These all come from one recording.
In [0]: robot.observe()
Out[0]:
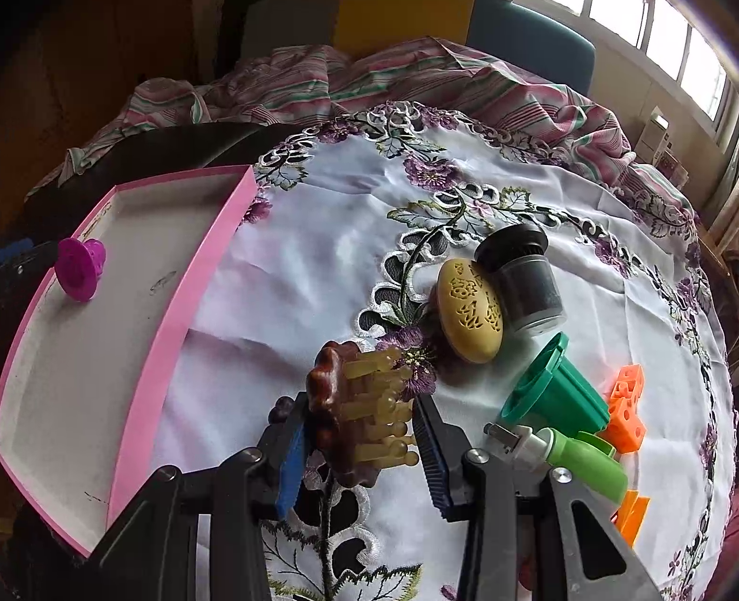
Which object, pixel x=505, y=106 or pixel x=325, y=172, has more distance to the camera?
pixel x=505, y=106
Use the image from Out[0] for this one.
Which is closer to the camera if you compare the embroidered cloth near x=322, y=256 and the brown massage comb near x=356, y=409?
The brown massage comb is nearer.
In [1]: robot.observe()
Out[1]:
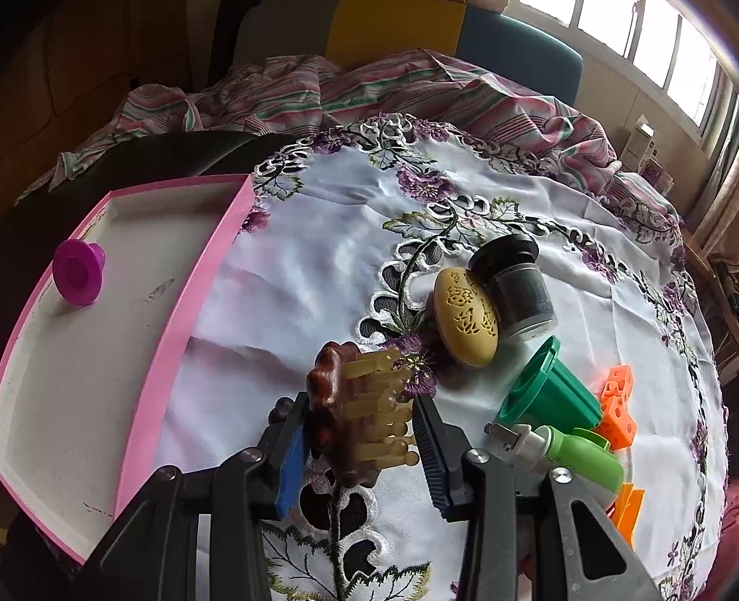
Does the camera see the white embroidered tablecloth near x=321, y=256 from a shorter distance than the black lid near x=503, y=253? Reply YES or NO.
NO
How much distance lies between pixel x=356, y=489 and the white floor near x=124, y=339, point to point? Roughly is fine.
approx 175 millimetres
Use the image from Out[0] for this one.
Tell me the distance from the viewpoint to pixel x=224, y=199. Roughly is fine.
Estimated at 229 millimetres.
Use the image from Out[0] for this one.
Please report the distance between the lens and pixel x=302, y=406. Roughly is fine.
About 98 millimetres from the camera.
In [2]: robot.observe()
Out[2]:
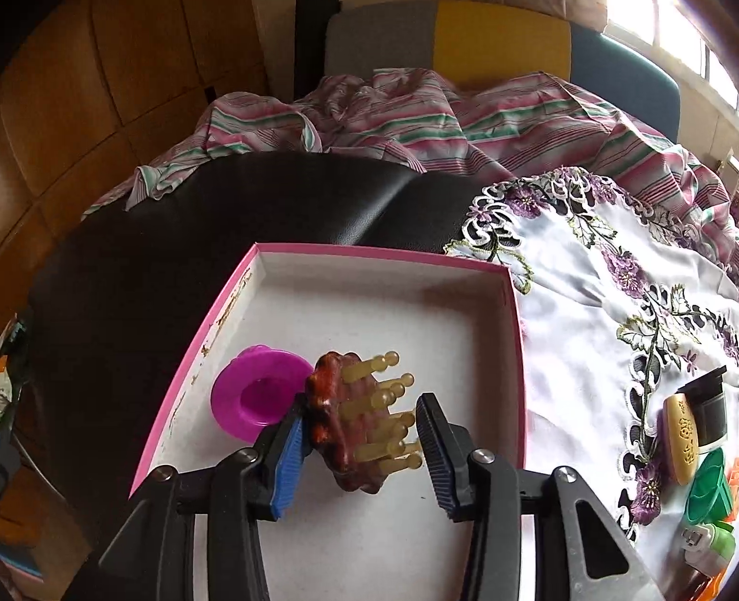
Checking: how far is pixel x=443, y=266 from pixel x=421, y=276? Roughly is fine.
Roughly 17 millimetres.
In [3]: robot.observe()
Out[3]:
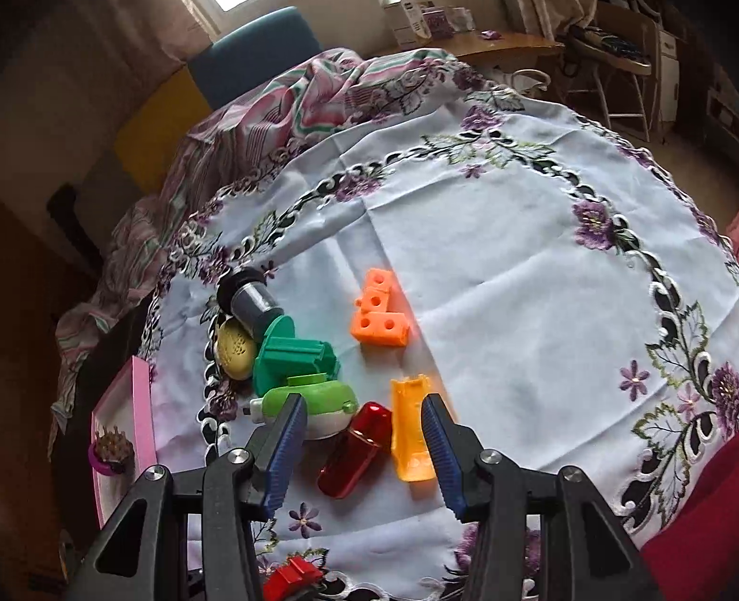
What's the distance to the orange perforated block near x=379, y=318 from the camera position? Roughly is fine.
Around 218 millimetres.
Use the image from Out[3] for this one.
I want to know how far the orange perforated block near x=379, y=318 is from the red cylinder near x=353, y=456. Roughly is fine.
Around 101 millimetres.
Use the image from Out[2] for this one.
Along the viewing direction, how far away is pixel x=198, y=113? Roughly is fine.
Roughly 828 millimetres from the viewpoint.
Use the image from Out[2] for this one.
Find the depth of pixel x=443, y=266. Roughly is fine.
It's 188 millimetres away.
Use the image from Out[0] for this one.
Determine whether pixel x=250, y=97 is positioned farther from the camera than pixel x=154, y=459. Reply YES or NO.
YES
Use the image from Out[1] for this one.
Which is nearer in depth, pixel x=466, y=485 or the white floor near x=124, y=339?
That's pixel x=466, y=485.
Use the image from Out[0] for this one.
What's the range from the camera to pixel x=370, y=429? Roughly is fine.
That's 93 millimetres.
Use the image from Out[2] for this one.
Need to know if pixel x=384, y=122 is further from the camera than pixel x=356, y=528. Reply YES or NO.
YES
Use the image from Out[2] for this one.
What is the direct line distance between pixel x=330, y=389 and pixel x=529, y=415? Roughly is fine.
Approximately 126 millimetres.
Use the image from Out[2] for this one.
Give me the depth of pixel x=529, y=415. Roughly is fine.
147 millimetres.
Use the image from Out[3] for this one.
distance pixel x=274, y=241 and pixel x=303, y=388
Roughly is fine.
237 millimetres or so.
